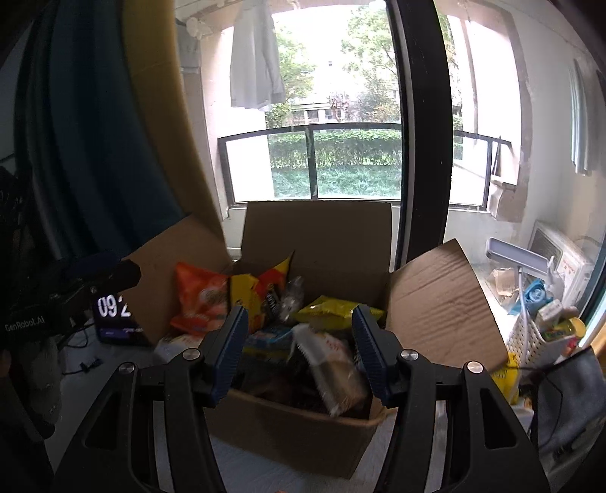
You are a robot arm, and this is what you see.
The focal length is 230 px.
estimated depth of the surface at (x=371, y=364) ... 8 cm.
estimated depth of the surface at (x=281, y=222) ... 41 cm.
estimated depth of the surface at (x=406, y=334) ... 22 cm.
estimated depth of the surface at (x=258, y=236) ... 42 cm.
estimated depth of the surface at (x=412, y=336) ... 21 cm.
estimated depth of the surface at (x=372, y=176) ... 168 cm.
